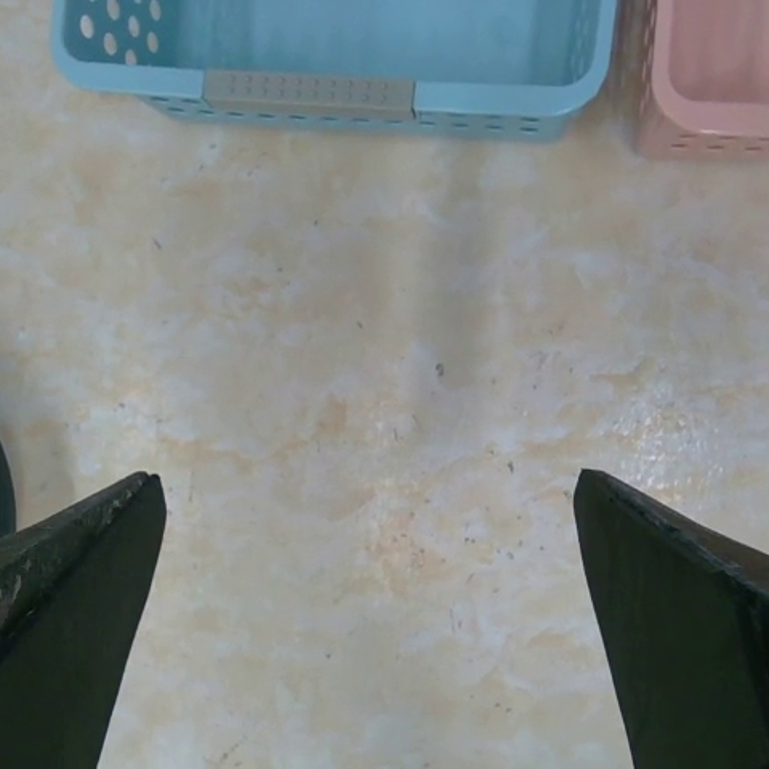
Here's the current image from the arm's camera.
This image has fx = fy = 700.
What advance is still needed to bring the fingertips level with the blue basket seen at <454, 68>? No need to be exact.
Approx. 24 cm.
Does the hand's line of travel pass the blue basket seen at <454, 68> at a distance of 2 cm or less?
No.
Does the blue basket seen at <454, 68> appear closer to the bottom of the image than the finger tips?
No.
